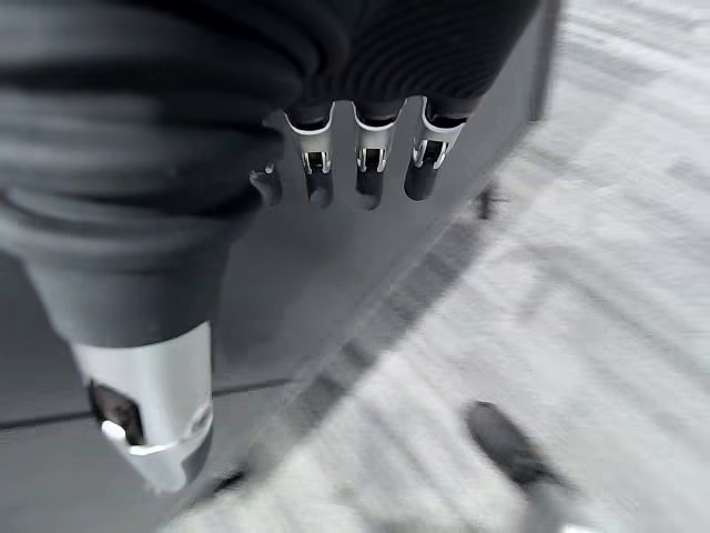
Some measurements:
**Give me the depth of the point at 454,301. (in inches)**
Somewhere near 24.7 inches.

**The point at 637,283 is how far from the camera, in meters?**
That's 0.531 meters.

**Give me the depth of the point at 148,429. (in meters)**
Roughly 0.072 meters.

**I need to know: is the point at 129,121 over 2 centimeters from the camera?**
Yep.

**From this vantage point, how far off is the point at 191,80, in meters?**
0.048 meters from the camera.

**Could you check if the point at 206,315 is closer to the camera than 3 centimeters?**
Nope.

